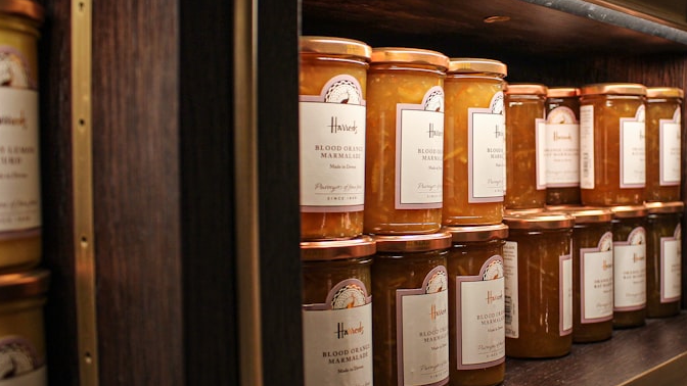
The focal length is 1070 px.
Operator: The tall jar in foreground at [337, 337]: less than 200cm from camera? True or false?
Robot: true
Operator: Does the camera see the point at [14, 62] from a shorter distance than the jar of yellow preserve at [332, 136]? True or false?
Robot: true
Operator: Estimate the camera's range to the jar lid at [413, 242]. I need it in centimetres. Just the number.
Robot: 78.3
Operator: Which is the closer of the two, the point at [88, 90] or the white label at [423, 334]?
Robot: point at [88, 90]
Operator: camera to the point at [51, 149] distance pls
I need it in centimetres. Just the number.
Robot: 62.8
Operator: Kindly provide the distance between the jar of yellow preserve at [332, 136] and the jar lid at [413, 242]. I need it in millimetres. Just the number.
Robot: 104
